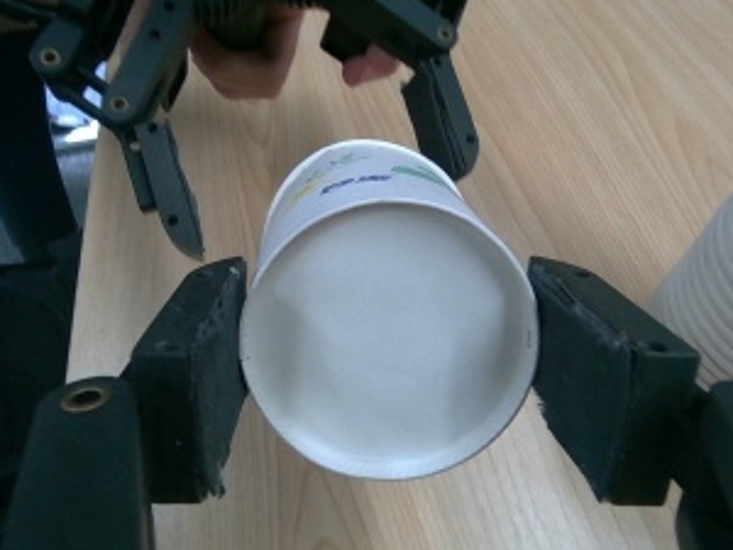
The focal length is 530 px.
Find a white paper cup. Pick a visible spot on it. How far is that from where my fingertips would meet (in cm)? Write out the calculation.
Where the fingertips would meet: at (380, 296), depth ≈ 11.2 cm
White paper cup: at (392, 311), depth ≈ 8.7 cm
Forward = object depth - fingertip depth = 8.7 - 11.2 = -2.5 cm
Right of the fingertips ≈ 0.0 cm
Down from the fingertips ≈ 0.1 cm
Straight-line distance = √(forward² + right² + down²) = √((-2.5)² + 0.0² + 0.1²) = 2.5 cm
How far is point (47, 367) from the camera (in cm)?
29.4
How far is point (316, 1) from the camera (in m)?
0.183
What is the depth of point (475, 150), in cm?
17.8
